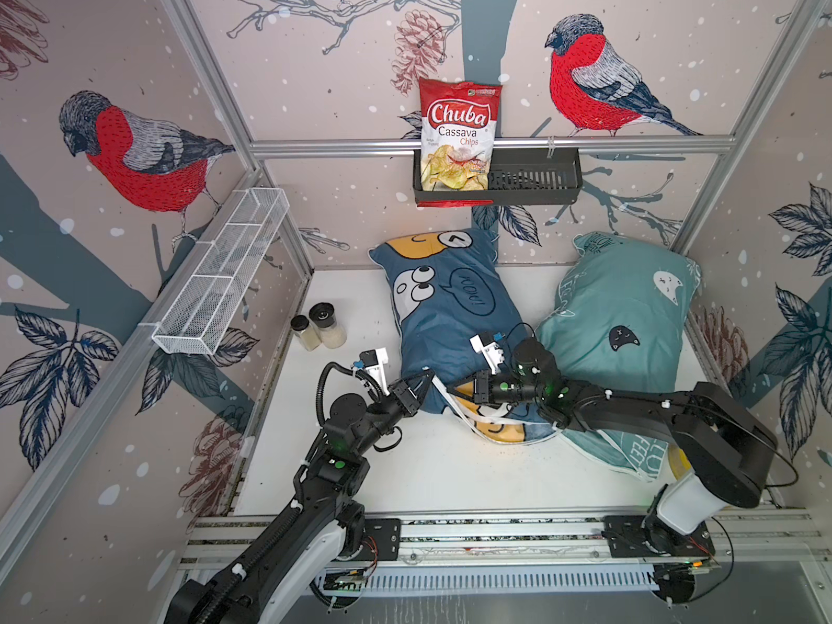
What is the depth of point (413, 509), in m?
0.799
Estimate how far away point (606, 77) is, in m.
0.866
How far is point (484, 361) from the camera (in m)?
0.746
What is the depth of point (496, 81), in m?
0.869
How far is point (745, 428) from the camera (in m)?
0.474
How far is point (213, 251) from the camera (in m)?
0.781
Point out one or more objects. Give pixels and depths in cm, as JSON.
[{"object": "black wire shelf basket", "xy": [520, 180], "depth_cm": 108.3}, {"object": "small black-lid spice jar", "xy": [299, 324], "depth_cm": 98.4}, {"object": "red Chuba chips bag", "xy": [458, 121], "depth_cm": 84.3}, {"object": "large black-lid spice jar", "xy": [322, 314], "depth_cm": 97.1}, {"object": "aluminium frame crossbar", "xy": [625, 147], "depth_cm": 94.3}, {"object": "white wire mesh basket", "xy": [224, 264], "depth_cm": 81.2}]
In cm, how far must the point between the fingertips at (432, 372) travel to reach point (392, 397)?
10.3
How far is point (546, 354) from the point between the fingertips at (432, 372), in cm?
24.5
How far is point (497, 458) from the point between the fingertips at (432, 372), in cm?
26.3
